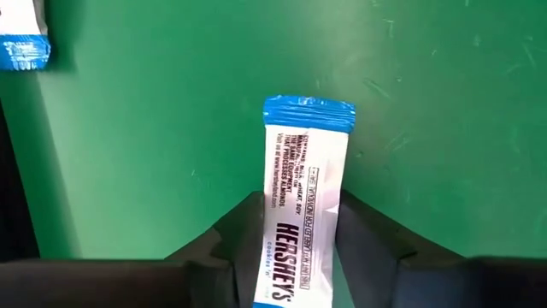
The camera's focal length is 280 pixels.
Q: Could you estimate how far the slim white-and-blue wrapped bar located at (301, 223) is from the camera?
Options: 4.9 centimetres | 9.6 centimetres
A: 9.6 centimetres
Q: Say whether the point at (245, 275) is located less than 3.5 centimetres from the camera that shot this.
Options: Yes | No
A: No
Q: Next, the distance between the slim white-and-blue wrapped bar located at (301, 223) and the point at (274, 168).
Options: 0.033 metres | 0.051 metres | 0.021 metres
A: 0.021 metres
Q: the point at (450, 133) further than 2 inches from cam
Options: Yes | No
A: Yes
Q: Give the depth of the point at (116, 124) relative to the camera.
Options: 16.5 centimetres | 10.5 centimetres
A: 10.5 centimetres
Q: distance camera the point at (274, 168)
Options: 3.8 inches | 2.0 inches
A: 3.8 inches
